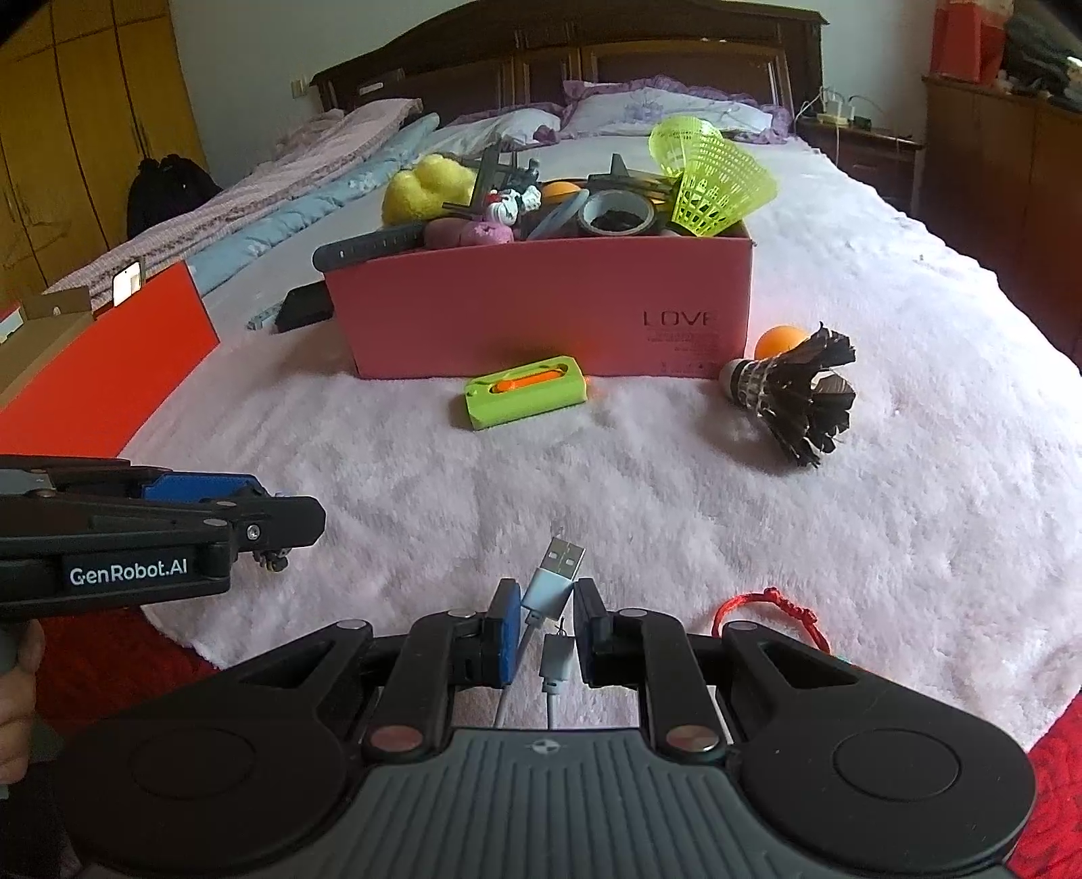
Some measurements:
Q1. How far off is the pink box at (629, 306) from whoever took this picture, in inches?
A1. 10.8 inches

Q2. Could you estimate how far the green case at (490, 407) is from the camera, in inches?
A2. 11.1 inches

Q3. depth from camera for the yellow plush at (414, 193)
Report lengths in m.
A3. 0.286 meters

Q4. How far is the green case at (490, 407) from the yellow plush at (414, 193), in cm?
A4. 15.6 centimeters

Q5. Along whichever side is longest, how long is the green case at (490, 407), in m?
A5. 0.069 meters

